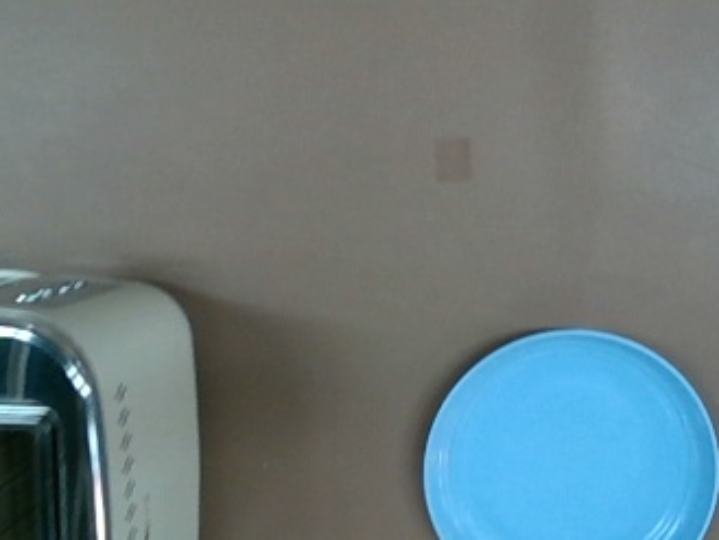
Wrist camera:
[request] Measure the spot at pixel (597,86) to the spot at pixel (473,160), straight line. Give it in centimetres.
[reply] 9.6 cm
[request] What's the length of the vector from the spot at pixel (280,433) to the spot at pixel (84,364) (centimetres)?
[reply] 20.6 cm
[request] Does the spot at pixel (84,364) appear deeper in the image than the spot at pixel (280,433)?
[reply] no
